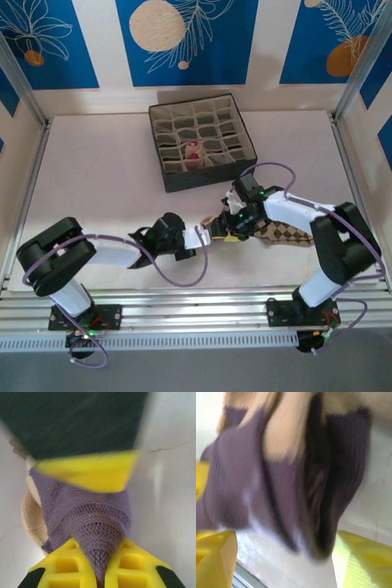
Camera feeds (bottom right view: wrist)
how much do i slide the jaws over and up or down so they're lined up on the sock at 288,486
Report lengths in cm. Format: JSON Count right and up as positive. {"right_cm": 0.1, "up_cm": 4.0}
